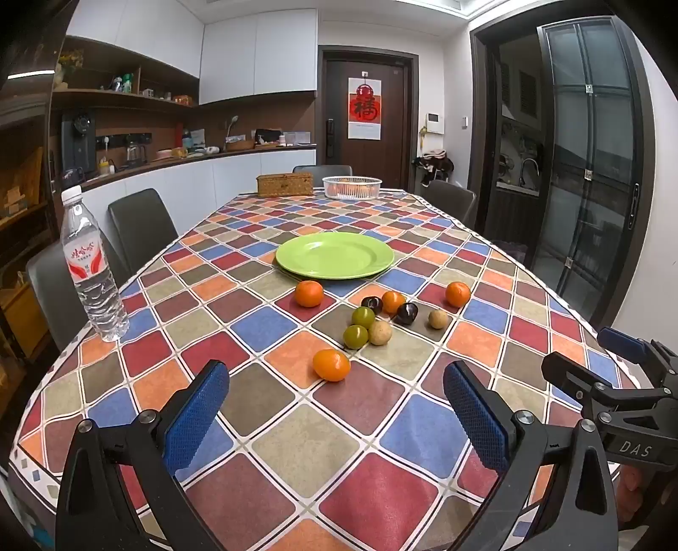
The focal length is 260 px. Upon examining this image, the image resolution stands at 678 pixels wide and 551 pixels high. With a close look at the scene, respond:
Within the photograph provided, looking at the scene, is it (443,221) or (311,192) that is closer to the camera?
(443,221)

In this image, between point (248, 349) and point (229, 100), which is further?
point (229, 100)

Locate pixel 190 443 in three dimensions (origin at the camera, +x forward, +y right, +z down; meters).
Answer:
(0.068, -0.050, 0.054)

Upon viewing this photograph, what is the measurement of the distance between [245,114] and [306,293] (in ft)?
7.806

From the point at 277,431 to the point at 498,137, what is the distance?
7.804ft

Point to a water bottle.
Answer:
(91, 271)

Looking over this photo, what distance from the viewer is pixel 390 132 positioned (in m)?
2.292

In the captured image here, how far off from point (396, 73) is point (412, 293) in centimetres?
275.7

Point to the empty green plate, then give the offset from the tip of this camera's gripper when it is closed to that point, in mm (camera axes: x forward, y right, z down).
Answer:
[335, 255], offset (382, -1, -99)

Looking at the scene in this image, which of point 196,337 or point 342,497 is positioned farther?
point 196,337

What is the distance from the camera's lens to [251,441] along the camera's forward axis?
18.7cm

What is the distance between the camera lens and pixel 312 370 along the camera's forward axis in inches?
10.39

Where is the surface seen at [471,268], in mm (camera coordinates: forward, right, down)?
(492, 282, -42)

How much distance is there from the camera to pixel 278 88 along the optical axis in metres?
1.615

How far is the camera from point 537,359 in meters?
0.258

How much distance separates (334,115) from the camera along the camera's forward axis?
7.147 feet

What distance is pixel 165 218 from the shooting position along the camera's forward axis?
1.078m

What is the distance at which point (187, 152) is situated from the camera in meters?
1.878

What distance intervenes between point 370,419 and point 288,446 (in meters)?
0.076
